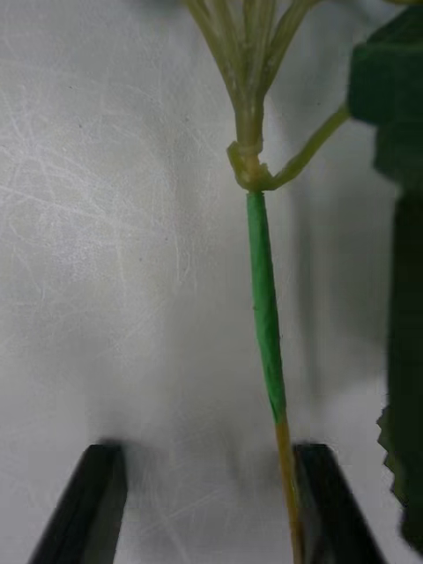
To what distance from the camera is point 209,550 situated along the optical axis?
110 millimetres

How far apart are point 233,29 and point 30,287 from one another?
0.260 feet

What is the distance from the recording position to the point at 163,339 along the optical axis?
0.09m

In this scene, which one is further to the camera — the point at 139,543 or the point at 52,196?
the point at 139,543

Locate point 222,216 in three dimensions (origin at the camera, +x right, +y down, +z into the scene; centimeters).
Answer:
(0.3, -1.7, 8.7)

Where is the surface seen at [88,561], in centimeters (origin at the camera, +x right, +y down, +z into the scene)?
(-2.7, 6.3, 7.6)

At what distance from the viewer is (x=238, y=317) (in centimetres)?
9.3

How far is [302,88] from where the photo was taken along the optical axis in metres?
0.08

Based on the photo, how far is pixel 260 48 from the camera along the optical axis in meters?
0.08

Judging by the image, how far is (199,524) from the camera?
108mm

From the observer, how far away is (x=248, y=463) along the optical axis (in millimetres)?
103

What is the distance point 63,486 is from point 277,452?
66mm

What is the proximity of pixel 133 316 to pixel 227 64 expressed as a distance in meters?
0.07

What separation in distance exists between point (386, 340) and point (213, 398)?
5.1 cm

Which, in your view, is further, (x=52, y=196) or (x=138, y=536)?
(x=138, y=536)

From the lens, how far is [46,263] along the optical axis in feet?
0.29

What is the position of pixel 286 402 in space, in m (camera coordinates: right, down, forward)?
(0.022, 0.034, 0.099)

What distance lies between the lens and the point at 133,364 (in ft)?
0.31

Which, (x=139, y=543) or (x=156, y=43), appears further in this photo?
(x=139, y=543)

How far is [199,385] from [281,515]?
5.2 cm

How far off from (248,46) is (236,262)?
49 millimetres
